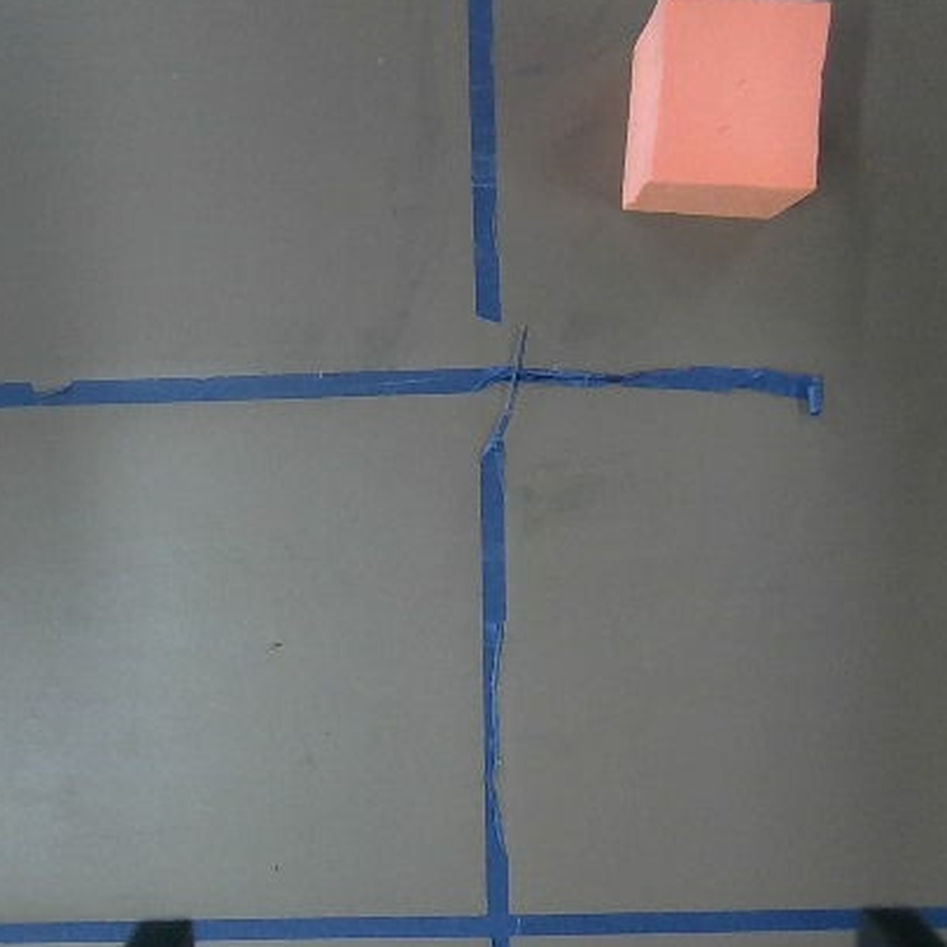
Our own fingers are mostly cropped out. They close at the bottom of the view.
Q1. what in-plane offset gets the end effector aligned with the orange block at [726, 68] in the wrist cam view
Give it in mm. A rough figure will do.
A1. 85 mm to the right / 200 mm up

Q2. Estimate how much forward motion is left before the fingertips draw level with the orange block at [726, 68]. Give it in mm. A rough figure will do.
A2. 235 mm

